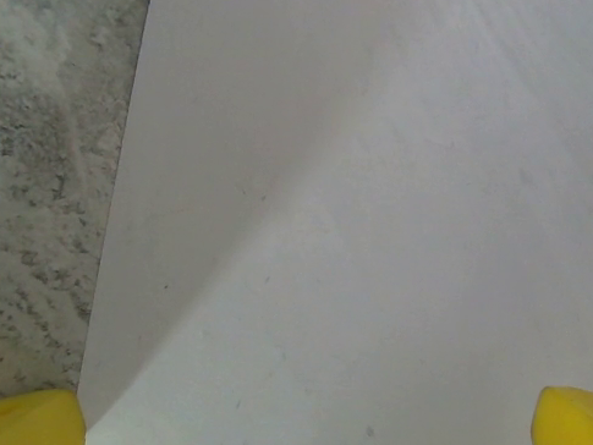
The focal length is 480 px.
### Is the spot at 34,214 less than 0.1 m out from the lens? Reply YES or NO.
YES

### From the camera's viewpoint, is the spot at 314,394 closer in than the spot at 44,297? Reply YES or NO.
NO

### depth from camera for the spot at 9,313
Use m. Just the number.
0.085

### Could you check which is nearer to the camera, the spot at 349,99 or the spot at 69,62?
spot at 69,62

### Judging from the image, how far is the spot at 34,214 from the spot at 195,21? Use m. Just the number.
0.048

### Find the distance between the spot at 195,21 and the camera. Use m. Just the number.
0.097

### Tell me the distance between the spot at 69,62 and the spot at 314,394. Use m. Just the number.
0.091

